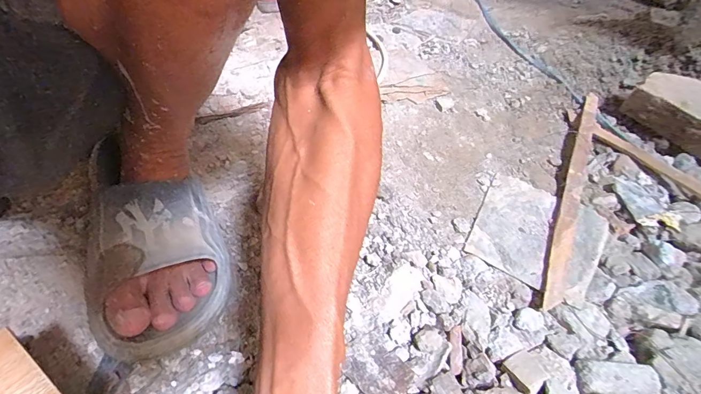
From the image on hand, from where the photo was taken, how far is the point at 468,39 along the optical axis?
827 mm

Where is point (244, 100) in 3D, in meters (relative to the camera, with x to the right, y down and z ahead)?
(-0.179, -0.163, 0.635)

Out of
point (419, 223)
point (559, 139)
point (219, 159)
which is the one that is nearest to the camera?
point (419, 223)

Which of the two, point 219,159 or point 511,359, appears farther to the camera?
point 219,159

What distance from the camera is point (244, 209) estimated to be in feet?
1.501

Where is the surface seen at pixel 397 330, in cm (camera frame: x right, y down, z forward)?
(4.6, 13.2, 37.3)

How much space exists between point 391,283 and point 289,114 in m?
0.223

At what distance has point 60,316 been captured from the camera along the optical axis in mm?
354

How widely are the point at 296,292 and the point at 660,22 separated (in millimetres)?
994

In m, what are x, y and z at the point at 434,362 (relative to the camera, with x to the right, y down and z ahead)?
(0.080, 0.157, 0.357)

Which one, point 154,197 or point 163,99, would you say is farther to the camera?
point 154,197

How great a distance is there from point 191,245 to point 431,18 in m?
0.790

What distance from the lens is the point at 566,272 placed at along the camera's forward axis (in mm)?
434

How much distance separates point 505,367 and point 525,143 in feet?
1.228

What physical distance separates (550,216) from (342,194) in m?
0.370

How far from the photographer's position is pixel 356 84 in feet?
0.815

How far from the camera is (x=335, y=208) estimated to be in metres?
0.228

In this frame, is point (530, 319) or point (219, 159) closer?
point (530, 319)

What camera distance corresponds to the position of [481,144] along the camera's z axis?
58.7cm

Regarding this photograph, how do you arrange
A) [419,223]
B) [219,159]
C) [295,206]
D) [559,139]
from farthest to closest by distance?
[559,139] → [219,159] → [419,223] → [295,206]

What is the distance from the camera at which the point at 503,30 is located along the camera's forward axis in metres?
0.854

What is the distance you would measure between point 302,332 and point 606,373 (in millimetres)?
325

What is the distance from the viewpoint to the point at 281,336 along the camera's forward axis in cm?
21.0
